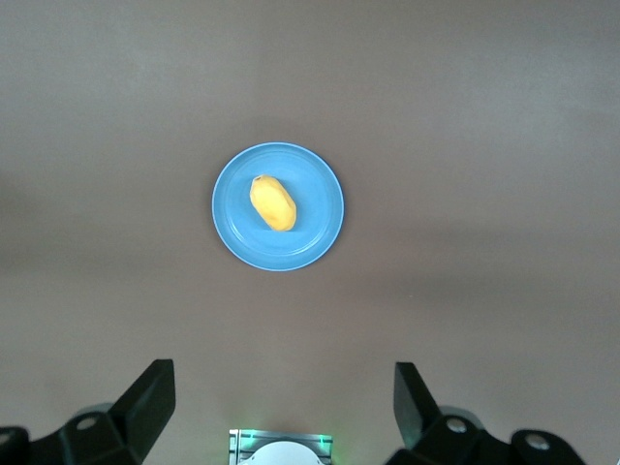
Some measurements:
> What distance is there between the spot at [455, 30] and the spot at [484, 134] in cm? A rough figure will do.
15 centimetres.
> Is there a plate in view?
Yes.
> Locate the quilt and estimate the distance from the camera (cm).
Not visible.
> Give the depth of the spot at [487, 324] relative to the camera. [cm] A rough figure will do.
62 centimetres.
